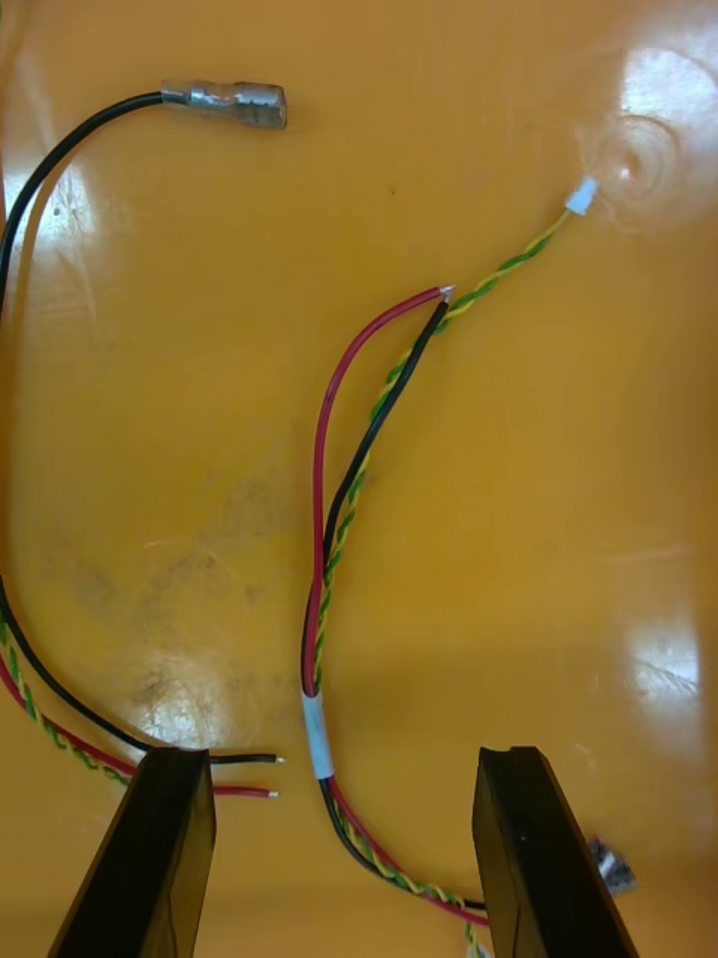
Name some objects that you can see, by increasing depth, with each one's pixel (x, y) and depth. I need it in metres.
1. wire harness: [259, 105], 0.102 m
2. wire harness: [329, 541], 0.130 m

